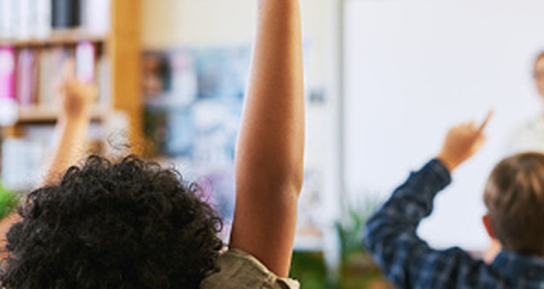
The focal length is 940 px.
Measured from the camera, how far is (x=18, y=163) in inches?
196

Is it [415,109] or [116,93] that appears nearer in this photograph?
[415,109]

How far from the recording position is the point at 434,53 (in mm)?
3937

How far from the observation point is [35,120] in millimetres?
5091

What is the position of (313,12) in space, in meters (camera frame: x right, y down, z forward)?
(0.20, -0.65, 4.58)

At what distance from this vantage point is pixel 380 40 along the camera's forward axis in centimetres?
402

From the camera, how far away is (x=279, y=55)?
789mm

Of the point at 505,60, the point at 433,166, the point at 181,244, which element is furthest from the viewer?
the point at 505,60

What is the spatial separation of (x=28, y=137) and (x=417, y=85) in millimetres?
2223

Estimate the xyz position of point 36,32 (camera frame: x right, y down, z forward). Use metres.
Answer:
(-1.24, -0.59, 4.94)

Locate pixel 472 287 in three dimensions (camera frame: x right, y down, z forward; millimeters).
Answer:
(285, 203, 1339)

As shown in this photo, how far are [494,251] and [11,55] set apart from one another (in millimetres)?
3164

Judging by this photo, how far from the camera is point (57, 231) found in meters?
0.71

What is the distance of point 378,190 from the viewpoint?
160 inches

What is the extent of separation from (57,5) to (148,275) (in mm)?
4377

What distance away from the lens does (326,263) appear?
414 cm

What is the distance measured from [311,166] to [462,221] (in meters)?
0.88

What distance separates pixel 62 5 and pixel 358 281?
2111 mm

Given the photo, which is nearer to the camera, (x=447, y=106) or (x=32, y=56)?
(x=447, y=106)

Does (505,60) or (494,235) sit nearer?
(494,235)

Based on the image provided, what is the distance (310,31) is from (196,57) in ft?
2.06

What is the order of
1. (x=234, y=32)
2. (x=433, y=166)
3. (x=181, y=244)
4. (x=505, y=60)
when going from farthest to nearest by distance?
1. (x=234, y=32)
2. (x=505, y=60)
3. (x=433, y=166)
4. (x=181, y=244)

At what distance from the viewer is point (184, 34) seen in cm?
485
